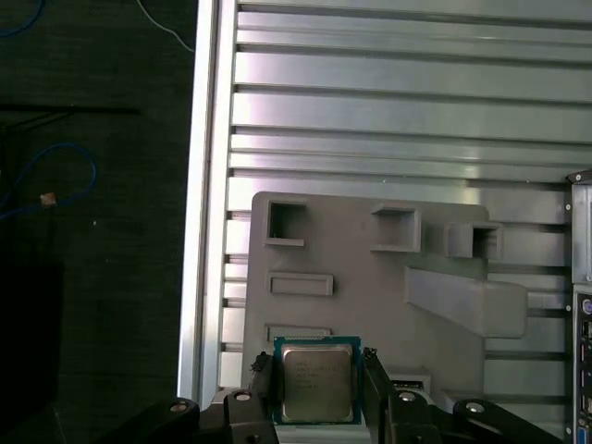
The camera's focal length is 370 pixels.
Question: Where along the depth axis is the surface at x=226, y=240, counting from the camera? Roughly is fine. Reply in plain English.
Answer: The depth is 34 centimeters.

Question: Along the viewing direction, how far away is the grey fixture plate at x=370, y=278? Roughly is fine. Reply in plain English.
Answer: The grey fixture plate at x=370, y=278 sits about 33 centimeters away.

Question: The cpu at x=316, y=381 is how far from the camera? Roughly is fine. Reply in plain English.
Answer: I'd say 15 centimeters.

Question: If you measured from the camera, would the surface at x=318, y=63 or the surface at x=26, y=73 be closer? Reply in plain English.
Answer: The surface at x=318, y=63, by the look of it.

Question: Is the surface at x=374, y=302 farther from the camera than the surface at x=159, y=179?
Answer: nope

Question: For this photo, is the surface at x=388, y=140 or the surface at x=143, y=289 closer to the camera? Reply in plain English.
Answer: The surface at x=388, y=140 is nearer the lens.

